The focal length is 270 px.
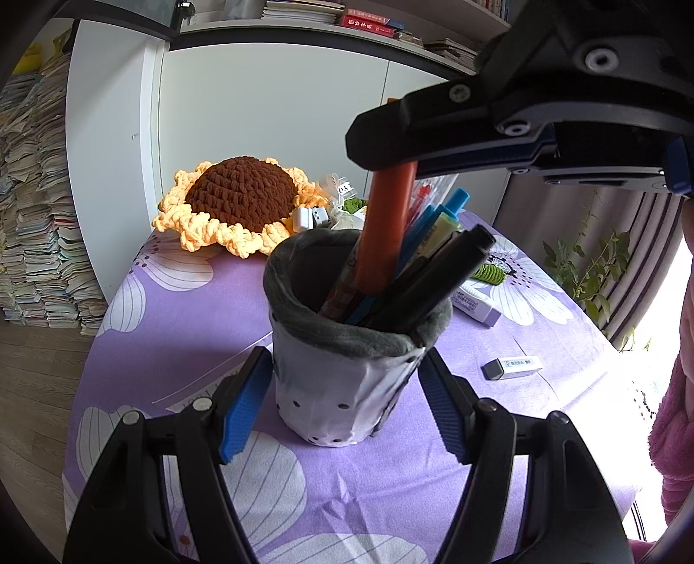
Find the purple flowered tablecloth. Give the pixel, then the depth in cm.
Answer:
[182, 313], 18.6 cm

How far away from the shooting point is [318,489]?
10.7cm

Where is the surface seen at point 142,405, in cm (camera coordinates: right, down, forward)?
(-12.8, 7.6, 11.6)

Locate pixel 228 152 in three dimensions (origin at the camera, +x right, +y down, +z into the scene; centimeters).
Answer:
(-27.0, -29.3, 50.3)

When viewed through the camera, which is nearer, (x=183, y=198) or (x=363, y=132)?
(x=363, y=132)

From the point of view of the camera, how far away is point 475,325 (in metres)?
0.233

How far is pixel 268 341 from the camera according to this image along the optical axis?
0.183 meters

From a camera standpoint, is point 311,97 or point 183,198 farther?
point 311,97

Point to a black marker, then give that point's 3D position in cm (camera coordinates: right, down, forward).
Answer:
(438,278), at (2.6, -0.1, 7.3)

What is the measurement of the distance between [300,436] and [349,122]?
62.0cm

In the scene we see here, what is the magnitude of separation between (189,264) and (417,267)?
24.1 cm

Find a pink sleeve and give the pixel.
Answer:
(677, 391)

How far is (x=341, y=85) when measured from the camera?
476 millimetres

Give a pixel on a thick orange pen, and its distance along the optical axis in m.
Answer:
(386,226), 0.078 m

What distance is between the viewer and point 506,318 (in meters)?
0.249

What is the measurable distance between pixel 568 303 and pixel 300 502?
418 mm

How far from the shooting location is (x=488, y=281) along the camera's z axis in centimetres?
29.5

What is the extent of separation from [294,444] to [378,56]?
711 millimetres

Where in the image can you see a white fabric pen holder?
[330,386]

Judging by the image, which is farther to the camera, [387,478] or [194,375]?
[194,375]

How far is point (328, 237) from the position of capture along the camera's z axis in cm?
10.6

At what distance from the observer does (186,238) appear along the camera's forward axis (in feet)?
0.670
